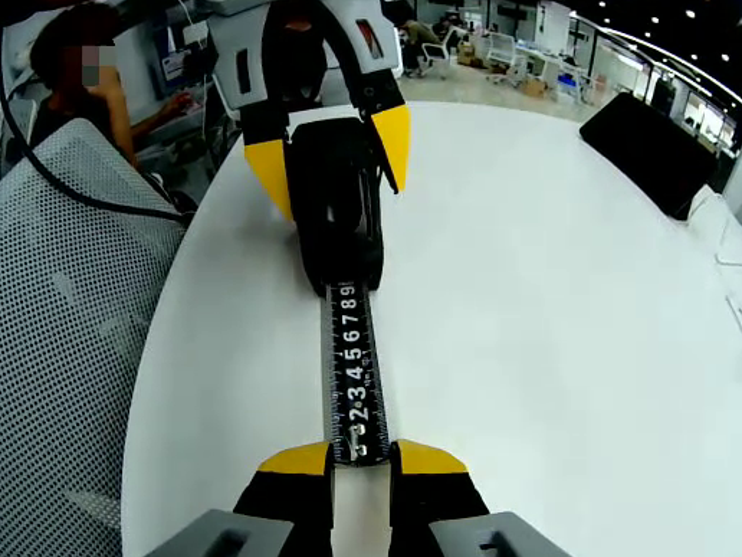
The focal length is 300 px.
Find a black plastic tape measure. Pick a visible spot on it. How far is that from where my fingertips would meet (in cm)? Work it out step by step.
Where the fingertips would meet: pixel (371, 430), depth ≈ 12.5 cm
Black plastic tape measure: pixel (361, 441), depth ≈ 11.5 cm
Ahead = object depth - fingertip depth = 11.5 - 12.5 = -1.0 cm
Right of the fingertips ≈ -0.4 cm
Down from the fingertips ≈ 0.0 cm
Distance = √(ahead² + right² + down²) = √((-1.0)² + (-0.4)² + 0.0²) = 1.1 cm
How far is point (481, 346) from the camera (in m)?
0.157
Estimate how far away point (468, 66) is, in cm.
315.9
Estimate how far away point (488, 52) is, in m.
2.790
